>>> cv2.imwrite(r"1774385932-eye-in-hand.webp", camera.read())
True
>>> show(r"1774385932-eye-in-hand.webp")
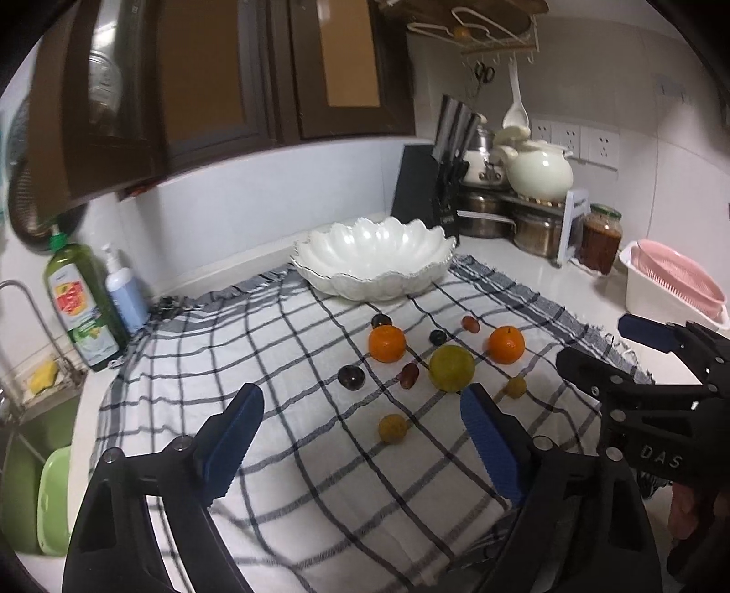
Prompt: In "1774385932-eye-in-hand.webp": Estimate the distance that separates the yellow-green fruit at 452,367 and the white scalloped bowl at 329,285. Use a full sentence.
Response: The distance of the yellow-green fruit at 452,367 from the white scalloped bowl at 329,285 is about 21.7 cm.

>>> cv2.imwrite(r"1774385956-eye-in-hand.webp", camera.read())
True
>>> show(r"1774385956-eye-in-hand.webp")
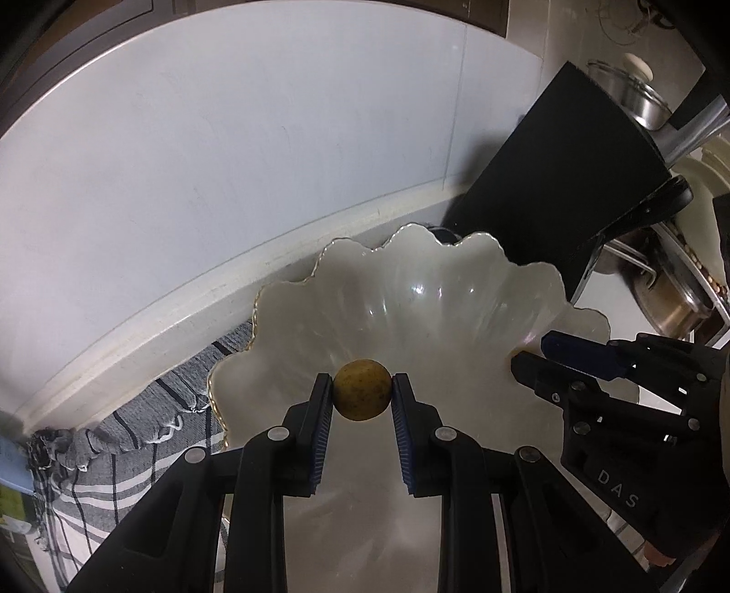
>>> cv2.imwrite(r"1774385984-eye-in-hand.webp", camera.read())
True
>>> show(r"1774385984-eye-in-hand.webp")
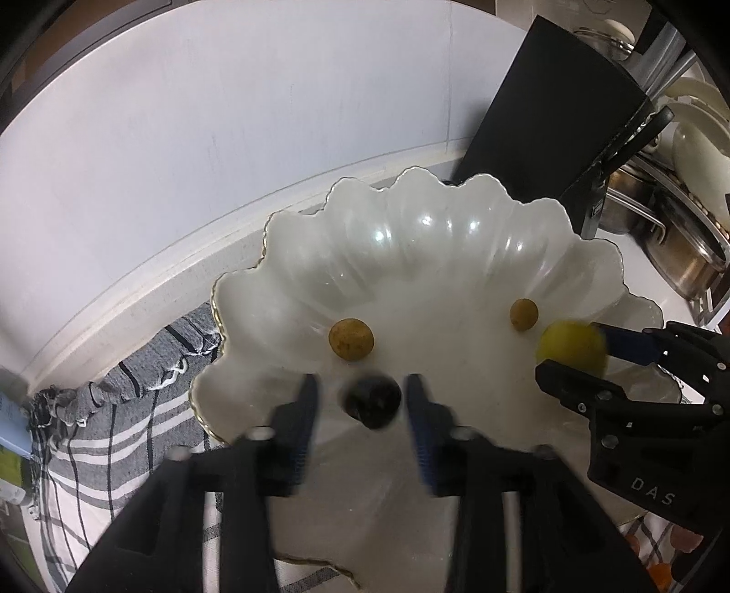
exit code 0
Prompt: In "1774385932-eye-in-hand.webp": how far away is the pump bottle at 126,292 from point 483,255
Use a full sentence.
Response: Point 483,255 and the pump bottle at 126,292 sit about 71.2 cm from each other.

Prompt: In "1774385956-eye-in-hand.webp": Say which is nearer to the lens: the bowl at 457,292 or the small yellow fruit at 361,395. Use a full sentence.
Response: From the camera's viewpoint, the closer of the bowl at 457,292 and the small yellow fruit at 361,395 is the small yellow fruit.

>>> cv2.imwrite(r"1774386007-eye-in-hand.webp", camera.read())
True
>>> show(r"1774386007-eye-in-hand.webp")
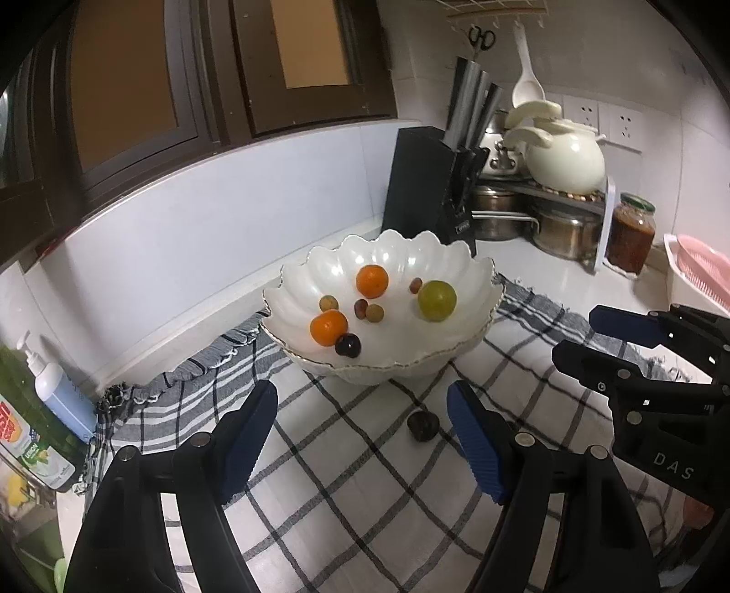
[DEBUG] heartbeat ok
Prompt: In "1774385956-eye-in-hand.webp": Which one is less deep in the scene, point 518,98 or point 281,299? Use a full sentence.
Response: Of point 518,98 and point 281,299, the shallower in depth is point 281,299.

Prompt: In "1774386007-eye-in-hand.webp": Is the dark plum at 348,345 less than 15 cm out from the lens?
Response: No.

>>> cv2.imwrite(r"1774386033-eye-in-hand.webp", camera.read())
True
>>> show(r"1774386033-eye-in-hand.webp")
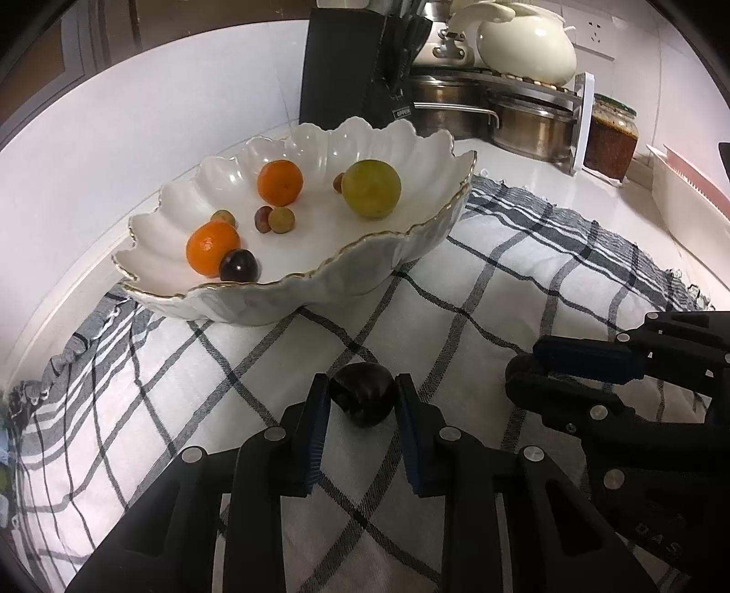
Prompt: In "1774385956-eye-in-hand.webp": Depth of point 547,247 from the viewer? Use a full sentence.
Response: The image puts point 547,247 at a depth of 19.6 cm.

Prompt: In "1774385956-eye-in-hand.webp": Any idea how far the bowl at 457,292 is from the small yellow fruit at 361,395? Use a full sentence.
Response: From the bowl at 457,292 to the small yellow fruit at 361,395 it is 14.5 cm.

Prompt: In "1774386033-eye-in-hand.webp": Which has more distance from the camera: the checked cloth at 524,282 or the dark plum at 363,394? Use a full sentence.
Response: Given the dark plum at 363,394 and the checked cloth at 524,282, the farther one from the lens is the checked cloth.

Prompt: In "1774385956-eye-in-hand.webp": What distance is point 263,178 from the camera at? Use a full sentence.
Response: The estimated depth of point 263,178 from the camera is 17.5 cm.

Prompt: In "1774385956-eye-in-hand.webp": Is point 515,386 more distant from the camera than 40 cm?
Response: No.

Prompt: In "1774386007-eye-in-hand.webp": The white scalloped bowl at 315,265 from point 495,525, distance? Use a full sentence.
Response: Point 495,525 lies at a distance from the white scalloped bowl at 315,265 of about 39.3 cm.

